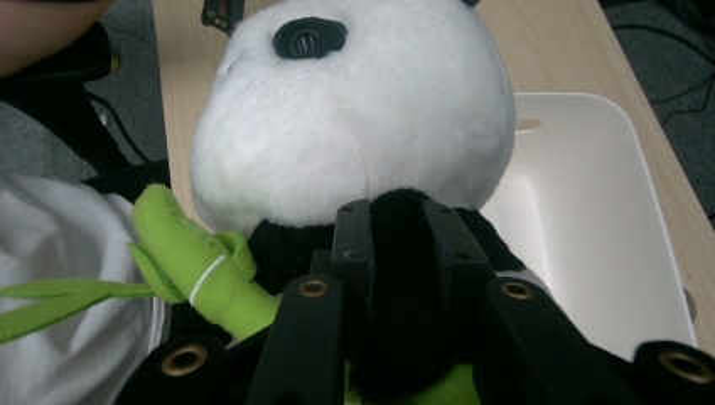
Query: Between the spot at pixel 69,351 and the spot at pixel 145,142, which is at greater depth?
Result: the spot at pixel 145,142
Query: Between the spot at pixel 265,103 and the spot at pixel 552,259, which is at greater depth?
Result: the spot at pixel 552,259
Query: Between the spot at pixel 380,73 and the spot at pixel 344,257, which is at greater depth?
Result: the spot at pixel 380,73
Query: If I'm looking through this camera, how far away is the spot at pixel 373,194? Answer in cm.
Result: about 11.9 cm
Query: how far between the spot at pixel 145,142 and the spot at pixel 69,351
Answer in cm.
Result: about 93.1 cm
